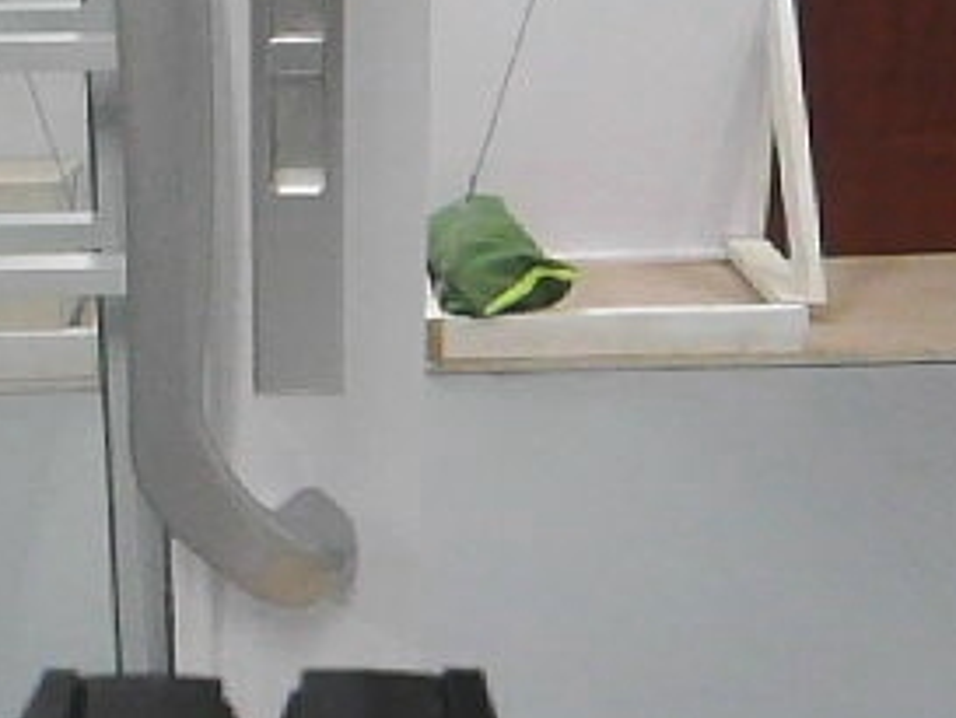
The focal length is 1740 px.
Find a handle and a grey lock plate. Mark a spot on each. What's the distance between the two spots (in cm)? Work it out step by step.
Handle: at (187, 394), depth ≈ 50.7 cm
Grey lock plate: at (299, 8), depth ≈ 48.2 cm
Difference across the image ≈ 11.2 cm
Depth difference = 50.7 - 48.2 = 2.5 cm
Straight-line distance = √(difference across the image² + depth difference²) = √(11.2² + 2.5²) = 11.5 cm
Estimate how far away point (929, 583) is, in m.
2.13
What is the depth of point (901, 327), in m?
2.98
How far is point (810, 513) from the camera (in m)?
2.33
